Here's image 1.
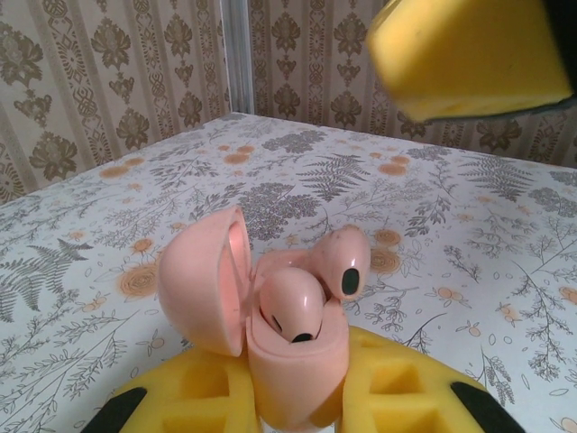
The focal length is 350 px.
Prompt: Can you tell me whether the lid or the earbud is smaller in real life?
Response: the earbud

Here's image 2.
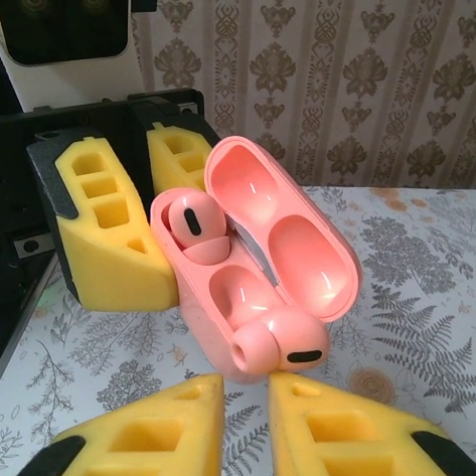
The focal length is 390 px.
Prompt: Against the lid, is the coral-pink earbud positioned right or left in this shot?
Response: left

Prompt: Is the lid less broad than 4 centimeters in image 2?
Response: yes

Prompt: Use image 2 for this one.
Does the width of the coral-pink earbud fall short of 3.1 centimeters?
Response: yes

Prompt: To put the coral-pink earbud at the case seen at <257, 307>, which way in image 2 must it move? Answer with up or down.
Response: down

